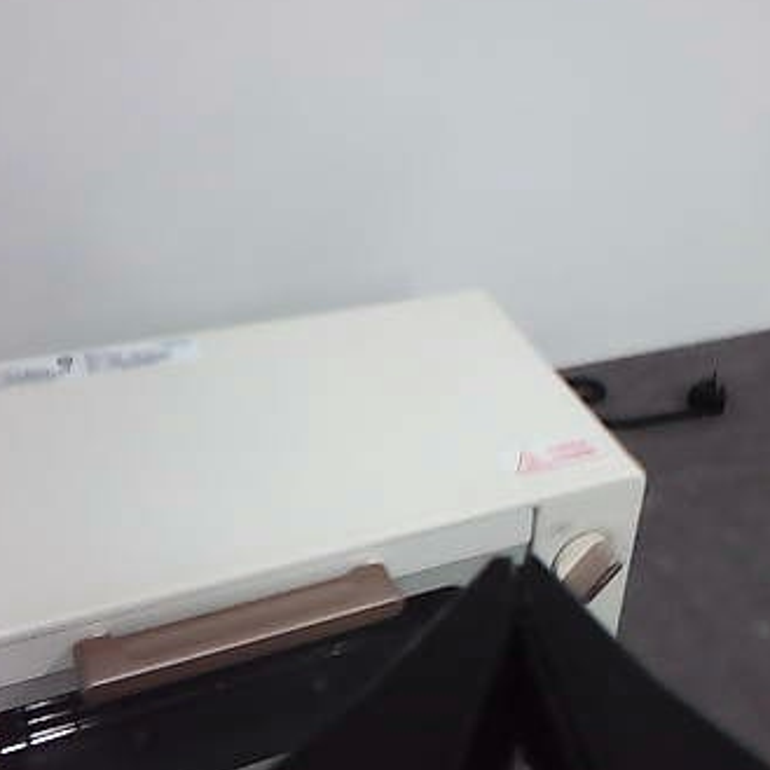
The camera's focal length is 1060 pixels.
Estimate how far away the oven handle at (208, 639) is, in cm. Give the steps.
Actual size: about 13.2 cm
Edges: (79, 674), (398, 589)
Size in the image = sqrt((398 - 79)^2 + (674 - 589)^2) = 330 px
Distance from the camera = focal length * actual size / size in the image = 1060 * 13.2 / 330 = 42.4 cm
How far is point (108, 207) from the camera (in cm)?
72.8
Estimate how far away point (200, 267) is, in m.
0.780
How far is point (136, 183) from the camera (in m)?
0.727
